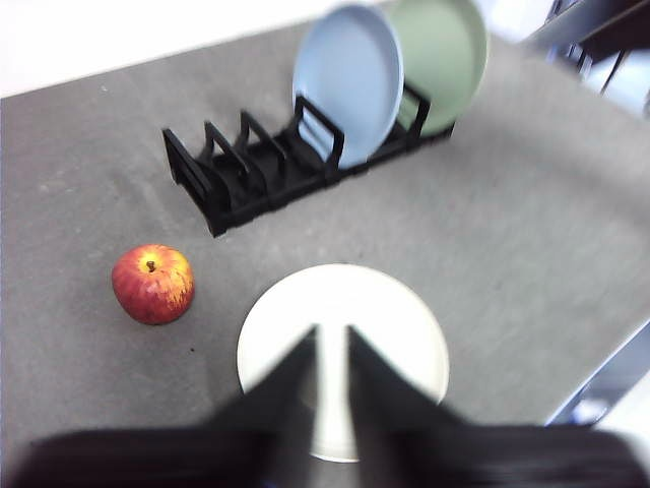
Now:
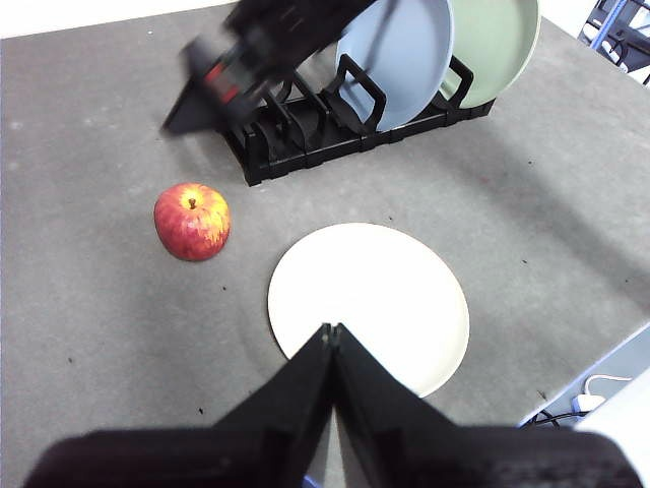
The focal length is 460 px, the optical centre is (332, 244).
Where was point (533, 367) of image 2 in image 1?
[517, 398]
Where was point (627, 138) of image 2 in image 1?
[590, 148]
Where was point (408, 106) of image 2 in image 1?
[368, 139]
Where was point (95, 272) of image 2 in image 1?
[57, 348]
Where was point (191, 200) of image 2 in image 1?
[149, 263]
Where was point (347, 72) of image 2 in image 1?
[304, 112]
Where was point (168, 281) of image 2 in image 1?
[133, 348]
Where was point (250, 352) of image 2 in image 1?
hidden
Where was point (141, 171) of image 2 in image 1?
[101, 233]
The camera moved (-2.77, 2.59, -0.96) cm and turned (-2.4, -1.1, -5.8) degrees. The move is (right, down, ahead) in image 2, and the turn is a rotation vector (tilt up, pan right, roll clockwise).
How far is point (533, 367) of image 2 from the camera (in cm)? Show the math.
Same point in image 1: (517, 398)
Lens distortion: small
Corrected for the turn = (517, 398) rotated by (2.4, 1.1, 5.8) degrees = (509, 396)
Disparity in y = 396 − 367 = 29 px
Pixels from centre = 396 − 244 = 152 px
Depth = (focal length × move down − pixels from centre × move ahead) ÷ disparity = (460 × 2.59 − 152 × (-0.96)) ÷ 29 = (1191.4 − (-145.92)) ÷ 29 = 1337.32 ÷ 29 = 46.1 cm
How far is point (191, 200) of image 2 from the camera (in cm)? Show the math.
Same point in image 1: (149, 263)
Lens distortion: small
Corrected for the turn = (149, 263) rotated by (2.4, 1.1, 5.8) degrees = (159, 226)
Disparity in x = 159 − 191 = -32 px
Pixels from centre = 159 − 332 = -173 px
Depth = (focal length × move right − pixels from centre × move ahead) ÷ disparity = (460 × (-2.77) − (-173) × (-0.96)) ÷ (-32) = (-1274.2 − 166.08) ÷ (-32) = -1440.28 ÷ (-32) = 45.0 cm
